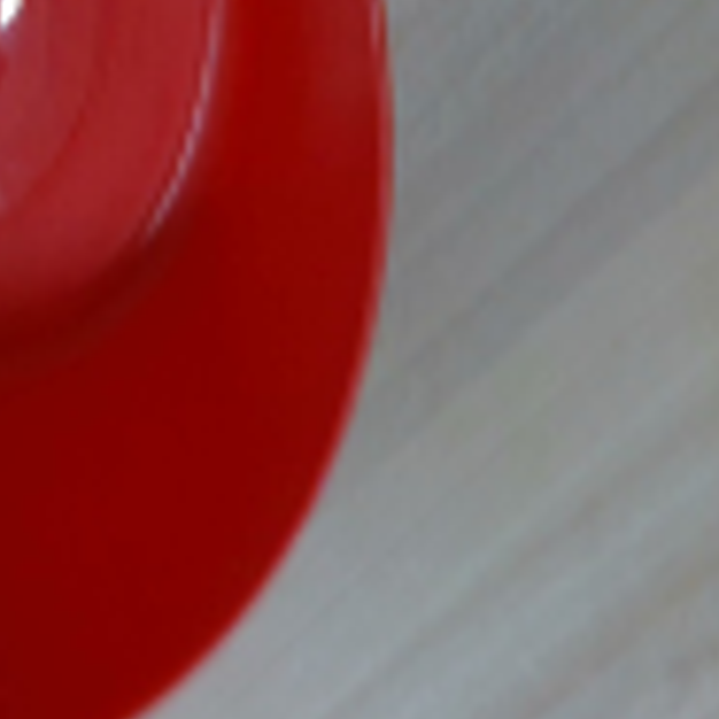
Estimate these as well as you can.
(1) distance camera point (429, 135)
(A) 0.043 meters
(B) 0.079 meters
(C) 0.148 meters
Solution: (C) 0.148 meters
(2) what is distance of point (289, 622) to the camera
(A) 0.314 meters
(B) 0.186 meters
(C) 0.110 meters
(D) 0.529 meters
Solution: (B) 0.186 meters
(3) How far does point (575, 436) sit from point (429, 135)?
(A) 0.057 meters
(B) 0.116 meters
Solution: (A) 0.057 meters
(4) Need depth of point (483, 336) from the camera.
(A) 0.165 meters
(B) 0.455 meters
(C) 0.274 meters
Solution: (A) 0.165 meters
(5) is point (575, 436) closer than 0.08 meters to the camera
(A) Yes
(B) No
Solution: (B) No
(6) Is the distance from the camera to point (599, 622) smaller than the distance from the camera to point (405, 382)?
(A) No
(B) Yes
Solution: (A) No
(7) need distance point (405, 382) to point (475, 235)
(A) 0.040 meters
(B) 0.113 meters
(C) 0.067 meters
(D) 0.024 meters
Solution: (D) 0.024 meters
